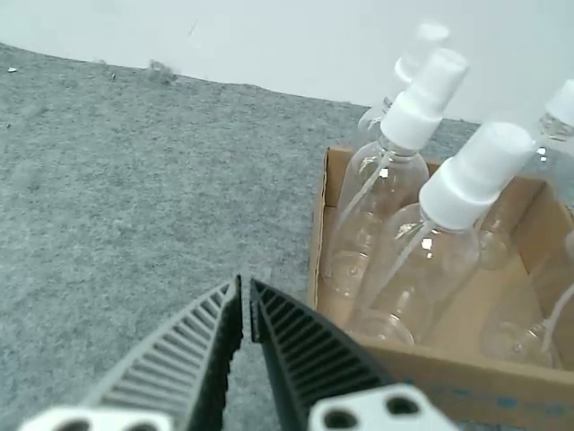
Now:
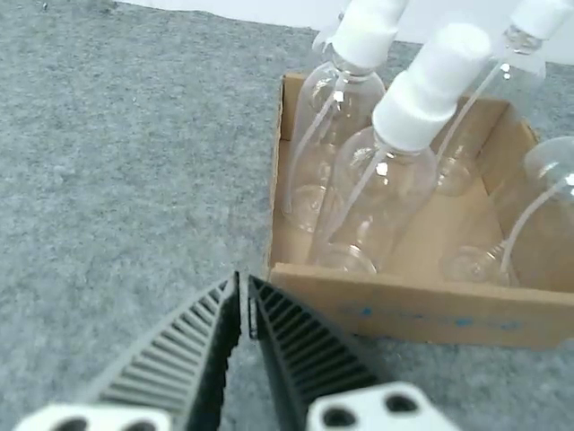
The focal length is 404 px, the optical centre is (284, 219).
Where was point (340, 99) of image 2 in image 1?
[385, 175]
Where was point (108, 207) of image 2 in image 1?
[158, 261]
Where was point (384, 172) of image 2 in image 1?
[428, 247]
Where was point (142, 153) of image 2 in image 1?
[192, 212]
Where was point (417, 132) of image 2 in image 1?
[462, 213]
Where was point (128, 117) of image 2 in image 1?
[181, 177]
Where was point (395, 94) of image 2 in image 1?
[442, 178]
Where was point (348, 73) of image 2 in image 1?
[393, 153]
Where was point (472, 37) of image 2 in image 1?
[516, 135]
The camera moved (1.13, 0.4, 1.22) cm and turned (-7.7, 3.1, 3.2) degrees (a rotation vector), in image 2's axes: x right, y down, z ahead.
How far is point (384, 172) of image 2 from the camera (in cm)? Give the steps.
Same point in image 1: (428, 247)
Lens distortion: small
Corrected for the turn = (428, 247) rotated by (7.7, -3.1, -3.2) degrees = (404, 185)
Disparity in x = 404 − 384 = 20 px
Pixels from centre = 404 − 284 = 120 px
Depth = (focal length × move right − pixels from centre × move ahead) / disparity = (404 × 1.13 − 120 × 1.22) / 20 = (456.52 − 146.4) / 20 = 310.12 / 20 = 15.5 cm
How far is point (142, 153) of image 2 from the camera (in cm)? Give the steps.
Same point in image 1: (192, 212)
Lens distortion: small
Corrected for the turn = (192, 212) rotated by (7.7, -3.1, -3.2) degrees = (166, 163)
Disparity in x = 166 − 142 = 24 px
Pixels from centre = 166 − 284 = -118 px
Depth = (focal length × move right − pixels from centre × move ahead) / disparity = (404 × 1.13 − (-118) × 1.22) / 24 = (456.52 − (-143.96)) / 24 = 600.48 / 24 = 25.0 cm
